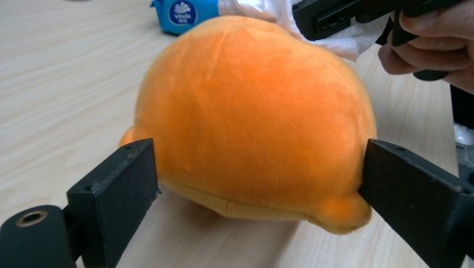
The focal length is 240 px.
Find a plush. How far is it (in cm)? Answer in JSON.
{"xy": [254, 114], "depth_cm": 9.3}
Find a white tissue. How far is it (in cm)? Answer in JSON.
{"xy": [348, 42], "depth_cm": 13.7}
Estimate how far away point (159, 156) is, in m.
0.10
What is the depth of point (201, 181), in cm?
10.2
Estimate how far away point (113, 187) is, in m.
0.06
